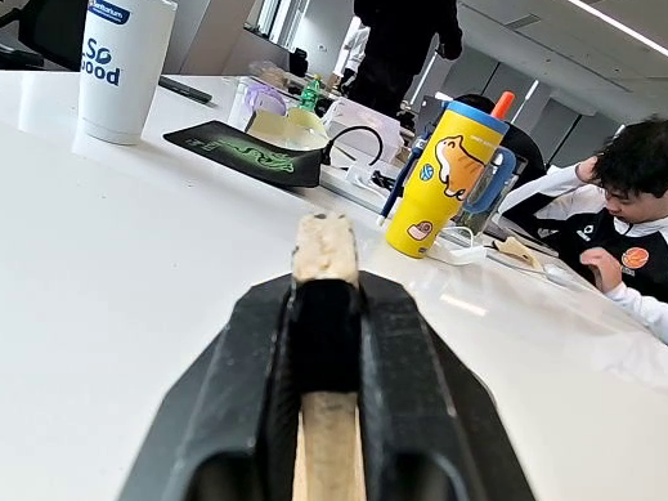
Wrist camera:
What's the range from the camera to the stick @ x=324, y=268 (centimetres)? 7.9cm.
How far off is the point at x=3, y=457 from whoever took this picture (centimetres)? 13.8cm.
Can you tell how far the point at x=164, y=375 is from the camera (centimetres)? 20.1cm.
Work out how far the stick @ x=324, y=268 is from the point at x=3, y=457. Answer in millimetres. 153mm.
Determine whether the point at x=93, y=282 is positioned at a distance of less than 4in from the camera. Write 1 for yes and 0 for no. 0
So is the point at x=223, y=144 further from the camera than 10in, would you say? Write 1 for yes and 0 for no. 1
